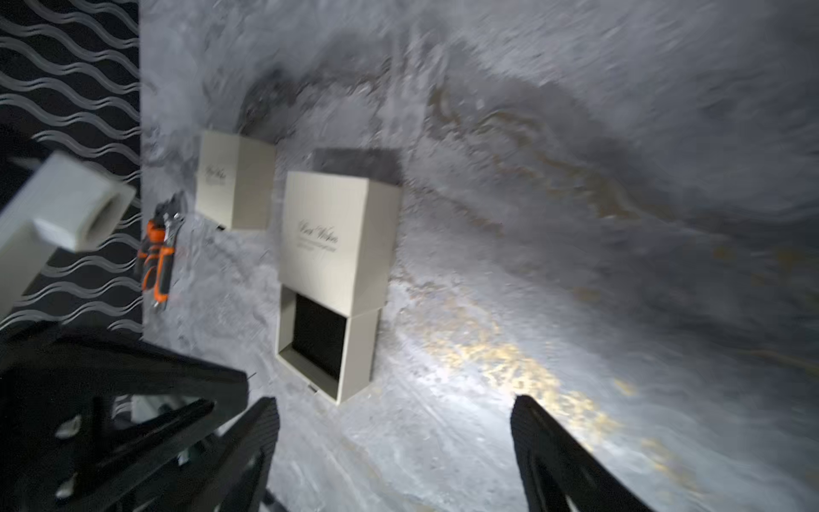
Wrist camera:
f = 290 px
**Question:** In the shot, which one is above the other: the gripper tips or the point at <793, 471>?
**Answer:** the gripper tips

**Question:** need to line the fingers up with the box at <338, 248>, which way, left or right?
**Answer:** left

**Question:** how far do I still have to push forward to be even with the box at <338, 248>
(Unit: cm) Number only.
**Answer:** 9.8

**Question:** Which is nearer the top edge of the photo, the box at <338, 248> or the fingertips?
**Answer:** the box at <338, 248>

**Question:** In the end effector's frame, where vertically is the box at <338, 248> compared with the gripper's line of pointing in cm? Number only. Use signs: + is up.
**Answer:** 0.9

